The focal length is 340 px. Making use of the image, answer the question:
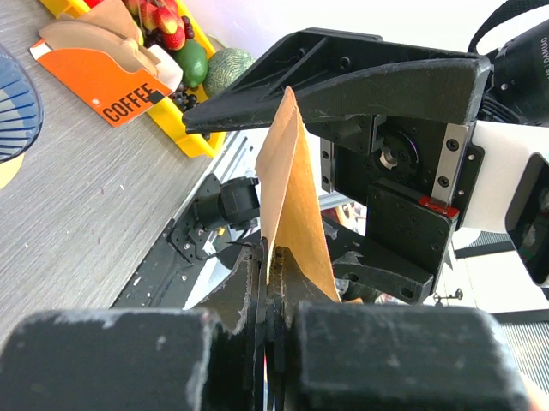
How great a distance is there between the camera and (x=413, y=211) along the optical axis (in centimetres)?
17.7

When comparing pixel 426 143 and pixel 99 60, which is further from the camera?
pixel 99 60

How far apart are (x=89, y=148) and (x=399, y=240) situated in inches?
17.66

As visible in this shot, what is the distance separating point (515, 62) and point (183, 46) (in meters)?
0.553

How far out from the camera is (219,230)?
673mm

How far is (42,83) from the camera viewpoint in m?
0.437

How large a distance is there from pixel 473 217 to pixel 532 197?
0.028 m

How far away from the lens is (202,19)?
70.9 cm

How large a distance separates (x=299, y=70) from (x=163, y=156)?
490 mm

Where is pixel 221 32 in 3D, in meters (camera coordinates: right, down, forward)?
(-0.115, -0.378, 0.720)

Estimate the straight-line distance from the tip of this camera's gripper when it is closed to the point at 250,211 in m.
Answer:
0.410

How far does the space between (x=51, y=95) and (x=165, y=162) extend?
0.201 metres

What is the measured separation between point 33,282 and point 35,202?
9.4cm

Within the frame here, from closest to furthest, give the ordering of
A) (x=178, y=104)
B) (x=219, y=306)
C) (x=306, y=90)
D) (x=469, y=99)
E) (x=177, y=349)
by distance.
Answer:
(x=177, y=349) → (x=219, y=306) → (x=469, y=99) → (x=306, y=90) → (x=178, y=104)

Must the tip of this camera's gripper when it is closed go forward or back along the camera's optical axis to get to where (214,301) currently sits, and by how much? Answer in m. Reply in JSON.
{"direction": "back", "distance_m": 0.069}

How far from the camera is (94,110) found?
494mm

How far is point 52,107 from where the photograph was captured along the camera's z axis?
44.1 cm

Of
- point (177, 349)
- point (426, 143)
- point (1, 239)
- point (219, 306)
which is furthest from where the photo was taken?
point (1, 239)

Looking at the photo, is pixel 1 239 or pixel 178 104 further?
pixel 178 104

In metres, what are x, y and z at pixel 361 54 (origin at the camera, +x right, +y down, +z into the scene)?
(0.039, -0.069, 0.150)

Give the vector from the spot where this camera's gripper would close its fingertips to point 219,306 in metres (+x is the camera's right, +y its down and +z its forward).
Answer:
(-0.010, 0.005, -0.072)

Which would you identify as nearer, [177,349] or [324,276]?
[177,349]

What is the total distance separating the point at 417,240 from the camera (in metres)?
0.185

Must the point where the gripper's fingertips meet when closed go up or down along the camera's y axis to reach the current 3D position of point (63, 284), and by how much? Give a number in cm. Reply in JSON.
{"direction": "down", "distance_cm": 7.5}

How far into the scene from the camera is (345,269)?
19.8 cm

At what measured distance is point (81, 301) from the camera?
1.357 feet

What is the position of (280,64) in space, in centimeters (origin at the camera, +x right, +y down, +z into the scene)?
(0.3, -7.5, 17.6)
